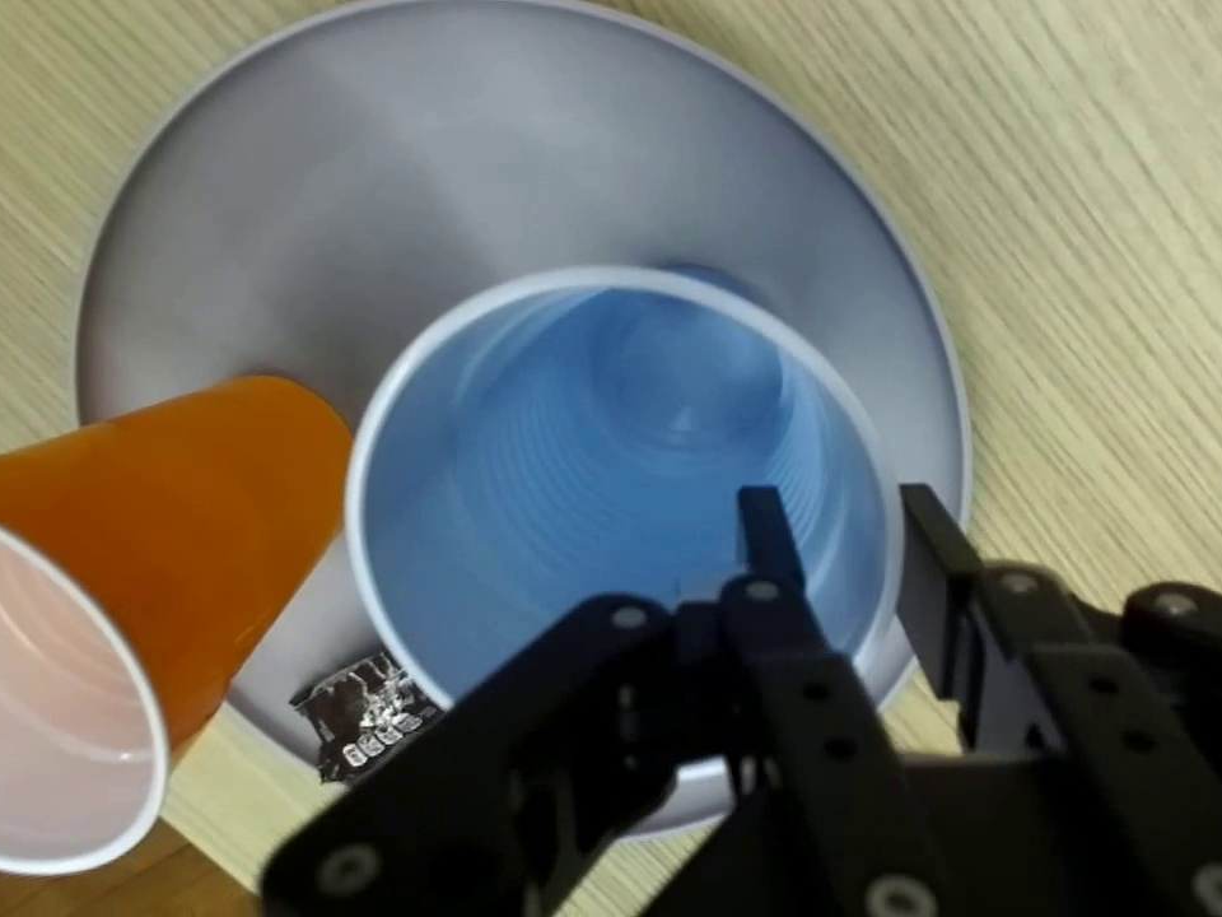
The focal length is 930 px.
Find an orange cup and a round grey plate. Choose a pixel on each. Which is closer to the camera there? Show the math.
Orange cup: at (80, 564), depth ~ 17.2 cm
Round grey plate: at (448, 144), depth ~ 24.8 cm
Comparison: 17.2 < 24.8
Answer: orange cup
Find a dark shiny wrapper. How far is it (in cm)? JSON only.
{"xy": [369, 708], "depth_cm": 29.4}
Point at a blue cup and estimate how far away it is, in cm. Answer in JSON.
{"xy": [606, 396], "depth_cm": 25.2}
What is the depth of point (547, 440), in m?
0.228
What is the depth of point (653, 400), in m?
0.260
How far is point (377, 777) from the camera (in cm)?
9.2
